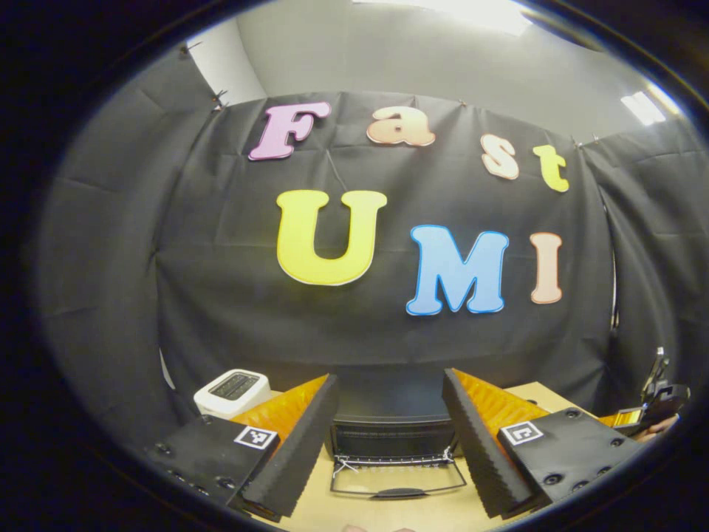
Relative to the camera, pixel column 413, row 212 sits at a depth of 725 millimetres.
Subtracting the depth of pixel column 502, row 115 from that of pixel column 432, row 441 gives -340 millimetres.
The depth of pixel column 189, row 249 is 727 millimetres.
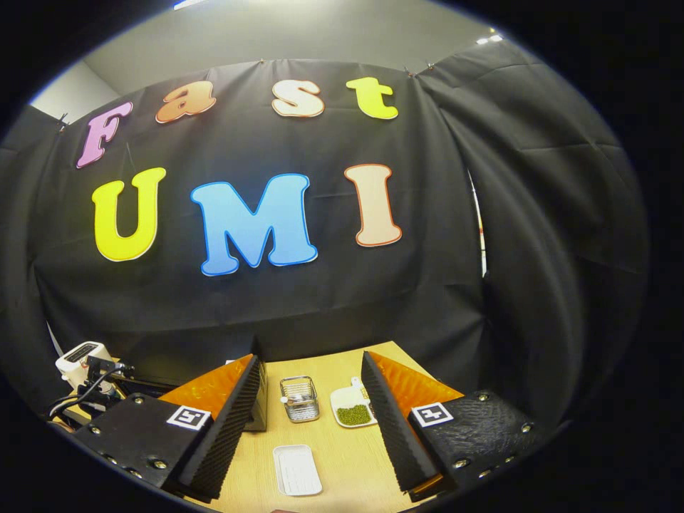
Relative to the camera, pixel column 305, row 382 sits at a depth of 460 millimetres.
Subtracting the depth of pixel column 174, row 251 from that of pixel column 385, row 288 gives 225 millimetres.
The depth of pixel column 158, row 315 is 514 millimetres.
